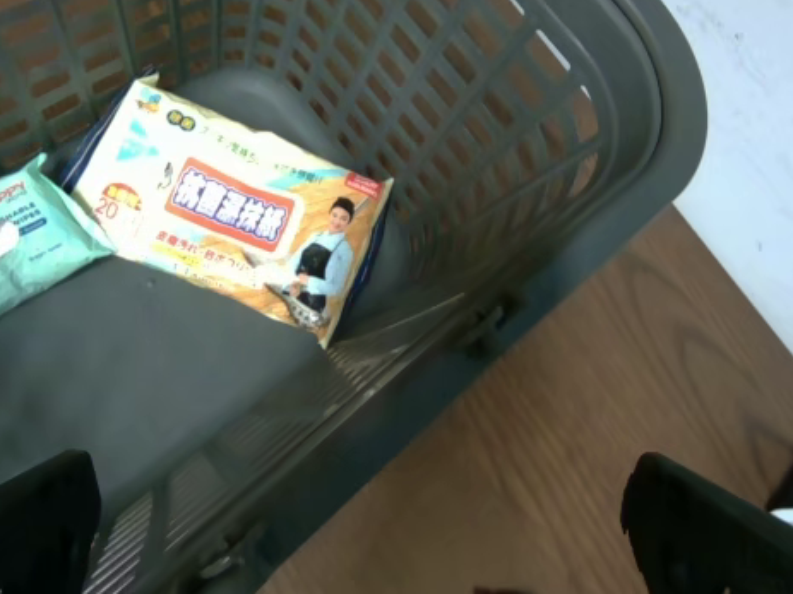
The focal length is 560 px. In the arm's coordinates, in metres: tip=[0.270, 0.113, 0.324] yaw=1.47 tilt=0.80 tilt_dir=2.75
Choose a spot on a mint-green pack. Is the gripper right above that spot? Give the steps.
Mint-green pack: pixel (14, 237)
Spot straight below the gripper: (288, 473)
Offset right in the picture ≈ -0.144 m
Offset up in the picture ≈ 0.135 m
Picture right, in the arm's axes = (cos(yaw), sin(yaw)) = (cos(1.47), sin(1.47)) = (0.101, 0.995)
Picture up, in the arm's axes = (-sin(yaw), cos(yaw)) = (-0.995, 0.101)
Move = offset right × picture right + offset up × picture up = -0.144 × (0.101, 0.995) + 0.135 × (-0.995, 0.101) = (-0.149, -0.130) m
Target = tip + move = (0.270, 0.113) + (-0.149, -0.130) = (0.121, -0.017) m
Length of the move = √((-0.149)² + (-0.130)²) = 0.198 m
Lined up (within 0.02 m)? 0.198 ≥ 0.02, so no
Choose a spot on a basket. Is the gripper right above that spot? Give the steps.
Basket: pixel (500, 89)
Spot straight below the gripper: (288, 473)
Offset right in the picture ≈ 0.119 m
Offset up in the picture ≈ 0.198 m
Picture right, in the arm's axes = (cos(yaw), sin(yaw)) = (cos(1.47), sin(1.47)) = (0.101, 0.995)
Picture up, in the arm's axes = (-sin(yaw), cos(yaw)) = (-0.995, 0.101)
Move = offset right × picture right + offset up × picture up = 0.119 × (0.101, 0.995) + 0.198 × (-0.995, 0.101) = (-0.185, 0.138) m
Target = tip + move = (0.270, 0.113) + (-0.185, 0.138) = (0.085, 0.251) m
Length of the move = √((-0.185)² + 0.138²) = 0.231 m
Lined up (within 0.02 m)? 0.231 ≥ 0.02, so no
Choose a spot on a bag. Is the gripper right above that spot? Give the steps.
Bag: pixel (223, 207)
Spot straight below the gripper: (288, 473)
Offset right in the picture ≈ -0.019 m
Offset up in the picture ≈ 0.173 m
Picture right, in the arm's axes = (cos(yaw), sin(yaw)) = (cos(1.47), sin(1.47)) = (0.101, 0.995)
Picture up, in the arm's axes = (-sin(yaw), cos(yaw)) = (-0.995, 0.101)
Move = offset right × picture right + offset up × picture up = -0.019 × (0.101, 0.995) + 0.173 × (-0.995, 0.101) = (-0.174, -0.001) m
Target = tip + move = (0.270, 0.113) + (-0.174, -0.001) = (0.096, 0.112) m
Length of the move = √((-0.174)² + (-0.001)²) = 0.174 m
Lined up (within 0.02 m)? 0.174 ≥ 0.02, so no
